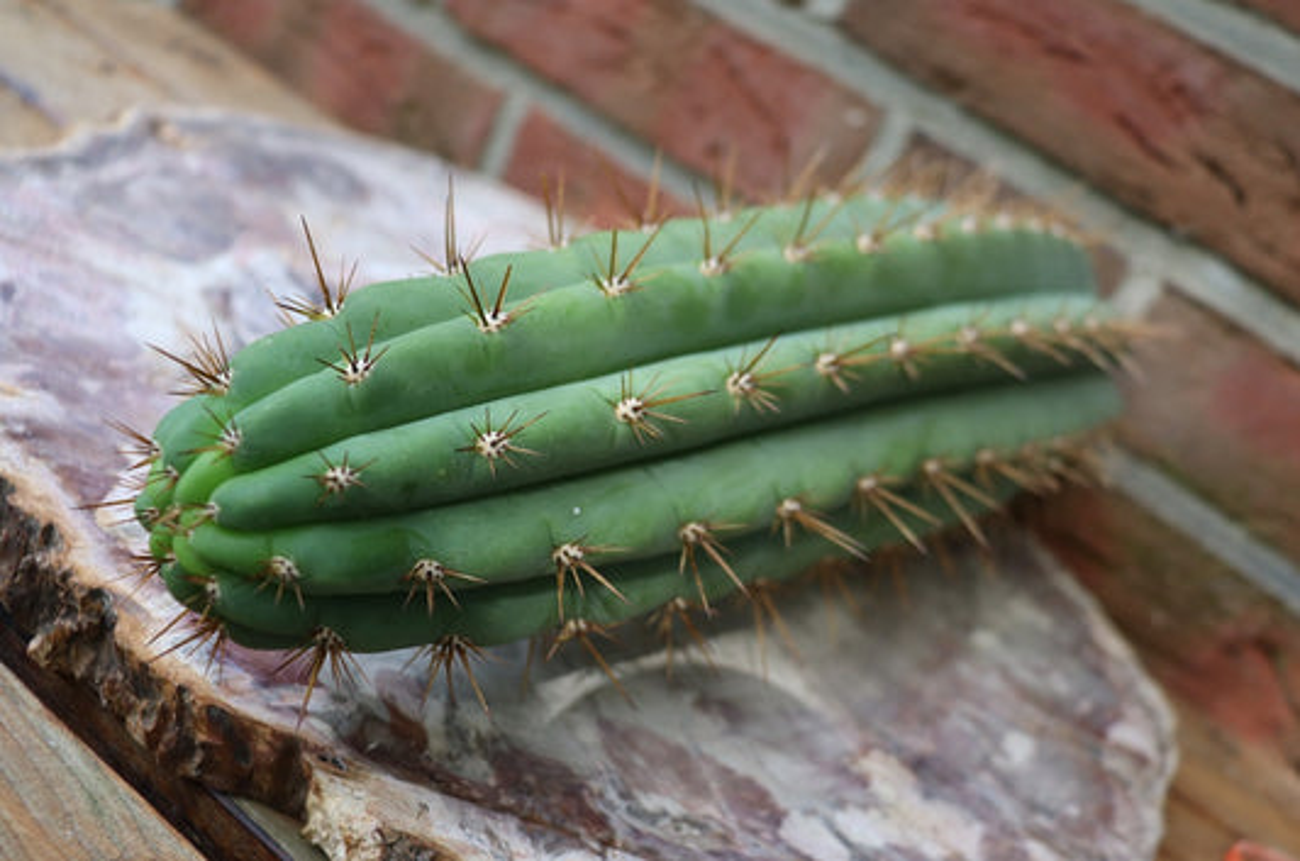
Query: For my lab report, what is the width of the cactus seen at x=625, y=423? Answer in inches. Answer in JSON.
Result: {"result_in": 4.2}
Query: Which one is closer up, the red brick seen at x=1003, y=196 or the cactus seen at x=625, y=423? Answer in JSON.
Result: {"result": "cactus"}
